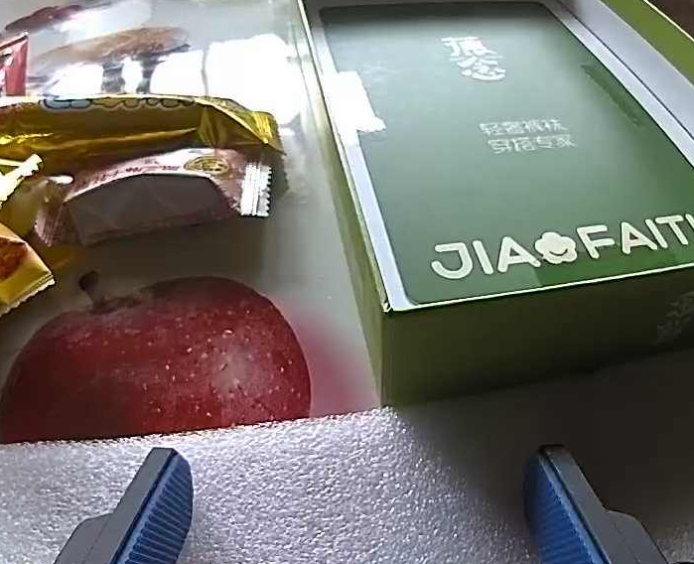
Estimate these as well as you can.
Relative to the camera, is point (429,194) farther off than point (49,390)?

Yes

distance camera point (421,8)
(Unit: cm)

28.3 cm

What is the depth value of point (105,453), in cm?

12.6 cm

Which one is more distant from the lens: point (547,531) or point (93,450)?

Point (93,450)

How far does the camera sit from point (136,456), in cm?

12.7 cm

